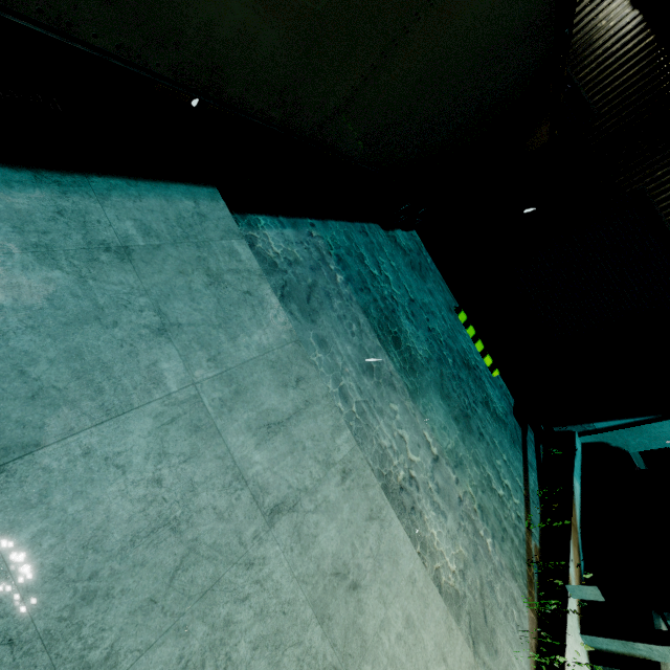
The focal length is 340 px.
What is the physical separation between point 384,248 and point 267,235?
3687 millimetres

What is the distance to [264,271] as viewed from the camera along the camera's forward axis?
443 centimetres

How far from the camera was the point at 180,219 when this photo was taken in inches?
126

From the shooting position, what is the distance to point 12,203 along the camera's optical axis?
2.29 meters

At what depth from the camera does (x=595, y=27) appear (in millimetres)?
7551

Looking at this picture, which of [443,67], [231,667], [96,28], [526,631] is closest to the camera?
[96,28]

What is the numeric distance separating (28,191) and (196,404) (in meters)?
1.94

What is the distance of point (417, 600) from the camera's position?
3189mm

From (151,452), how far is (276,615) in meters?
1.43

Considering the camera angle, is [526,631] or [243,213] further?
[526,631]

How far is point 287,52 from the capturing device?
251cm

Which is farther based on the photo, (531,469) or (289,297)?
(531,469)

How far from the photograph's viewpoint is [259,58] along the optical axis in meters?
2.43

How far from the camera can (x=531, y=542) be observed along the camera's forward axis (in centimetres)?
654

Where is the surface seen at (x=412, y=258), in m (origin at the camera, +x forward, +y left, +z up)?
(8.91, -2.08, 2.05)

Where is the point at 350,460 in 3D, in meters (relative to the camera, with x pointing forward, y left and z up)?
(3.36, -0.15, -1.25)

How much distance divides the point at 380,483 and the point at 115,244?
383 cm

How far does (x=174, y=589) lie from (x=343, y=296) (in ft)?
14.2

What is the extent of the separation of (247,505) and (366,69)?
3.87m

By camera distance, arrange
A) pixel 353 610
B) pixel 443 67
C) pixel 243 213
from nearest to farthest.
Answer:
pixel 353 610
pixel 443 67
pixel 243 213

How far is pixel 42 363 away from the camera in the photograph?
2.04m

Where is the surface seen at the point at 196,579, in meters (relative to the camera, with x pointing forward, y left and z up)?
(2.11, 0.87, -1.54)

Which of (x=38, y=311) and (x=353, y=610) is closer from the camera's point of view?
(x=38, y=311)
